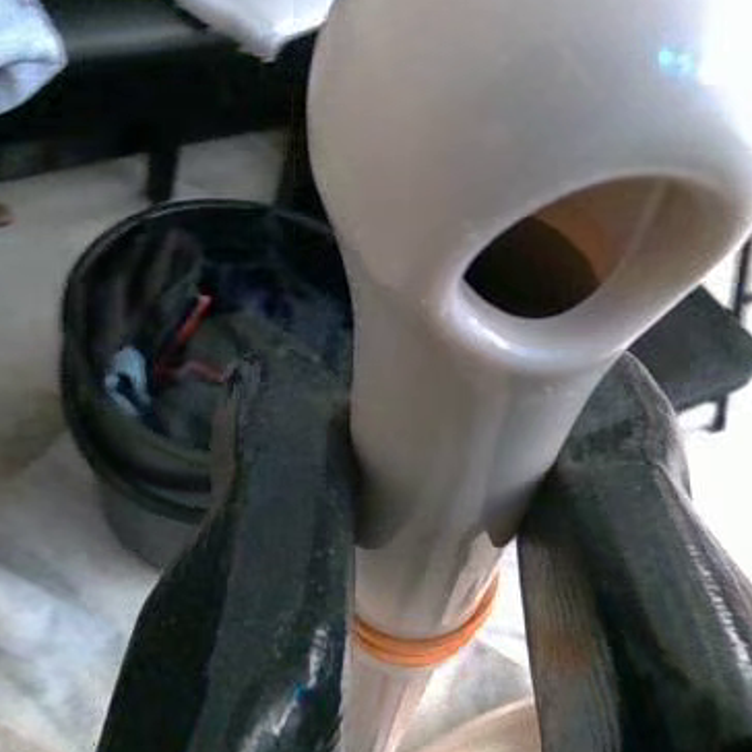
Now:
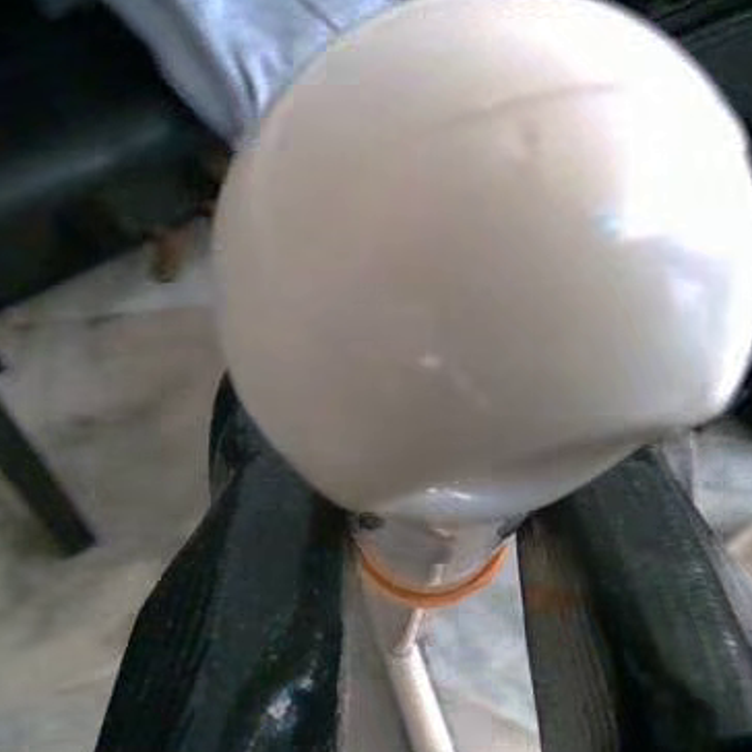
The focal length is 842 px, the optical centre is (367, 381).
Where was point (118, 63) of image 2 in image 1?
out of view
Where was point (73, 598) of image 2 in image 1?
out of view
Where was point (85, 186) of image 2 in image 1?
out of view
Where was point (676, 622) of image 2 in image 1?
on the gripper
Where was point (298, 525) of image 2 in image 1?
on the gripper
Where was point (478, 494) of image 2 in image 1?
moved
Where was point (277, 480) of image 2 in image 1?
on the gripper
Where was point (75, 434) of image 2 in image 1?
out of view
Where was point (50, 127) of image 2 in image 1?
out of view
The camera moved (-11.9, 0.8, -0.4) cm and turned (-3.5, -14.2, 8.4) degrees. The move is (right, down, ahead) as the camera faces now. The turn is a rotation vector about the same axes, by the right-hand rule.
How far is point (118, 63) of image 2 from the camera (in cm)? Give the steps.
Match in image 1: out of view, so can't triangulate
Estimated depth ≈ 49.8 cm
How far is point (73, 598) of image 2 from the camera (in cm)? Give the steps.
Match in image 1: out of view, so can't triangulate
Estimated depth ≈ 79.4 cm
